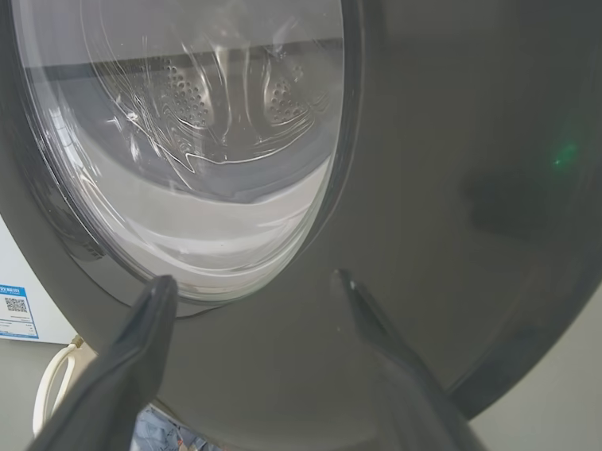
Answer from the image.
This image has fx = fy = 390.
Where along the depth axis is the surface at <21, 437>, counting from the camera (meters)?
About 0.454 meters

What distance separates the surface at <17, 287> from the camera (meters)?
About 0.475 meters

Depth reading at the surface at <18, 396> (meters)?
About 0.490 meters

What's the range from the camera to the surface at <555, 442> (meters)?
About 0.643 meters

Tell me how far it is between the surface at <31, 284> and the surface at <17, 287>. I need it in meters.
About 0.021 meters

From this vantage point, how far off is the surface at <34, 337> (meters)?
About 0.530 meters

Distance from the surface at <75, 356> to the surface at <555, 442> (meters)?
About 0.708 meters

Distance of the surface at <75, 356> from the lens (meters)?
About 0.426 meters

